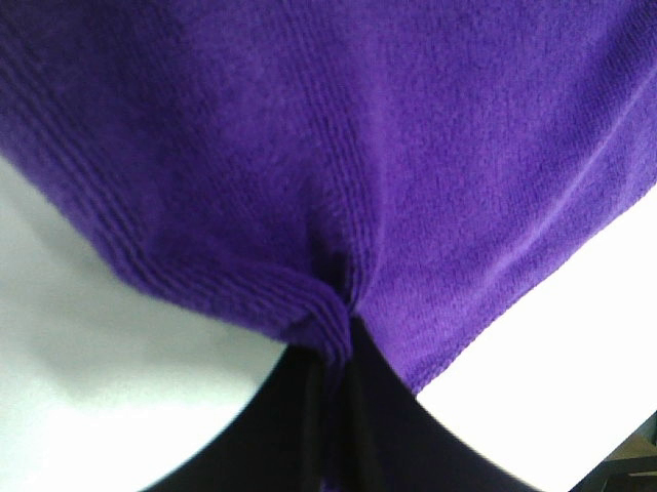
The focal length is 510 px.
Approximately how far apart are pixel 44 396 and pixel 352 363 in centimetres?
5.7

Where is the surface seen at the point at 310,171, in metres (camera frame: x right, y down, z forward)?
(-0.003, -0.011, 0.106)

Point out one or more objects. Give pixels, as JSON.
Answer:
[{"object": "hem", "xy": [309, 306]}]

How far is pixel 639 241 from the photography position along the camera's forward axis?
18.4cm

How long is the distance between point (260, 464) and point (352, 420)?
19 mm

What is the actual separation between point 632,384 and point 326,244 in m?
0.188

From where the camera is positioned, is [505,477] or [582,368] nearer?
[505,477]

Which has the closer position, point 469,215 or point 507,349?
point 469,215

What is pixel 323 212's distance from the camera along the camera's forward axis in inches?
4.32

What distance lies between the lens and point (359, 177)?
11.0 centimetres

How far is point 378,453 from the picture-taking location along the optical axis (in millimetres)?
67

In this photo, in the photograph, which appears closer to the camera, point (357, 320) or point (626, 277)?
point (357, 320)

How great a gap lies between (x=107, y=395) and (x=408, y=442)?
0.063 m

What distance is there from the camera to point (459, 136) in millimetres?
124

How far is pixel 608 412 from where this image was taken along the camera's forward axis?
22.2cm

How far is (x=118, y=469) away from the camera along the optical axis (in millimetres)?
108

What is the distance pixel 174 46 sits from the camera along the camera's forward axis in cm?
8.8

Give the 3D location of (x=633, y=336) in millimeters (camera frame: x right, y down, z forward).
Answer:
(125, 46, 208)
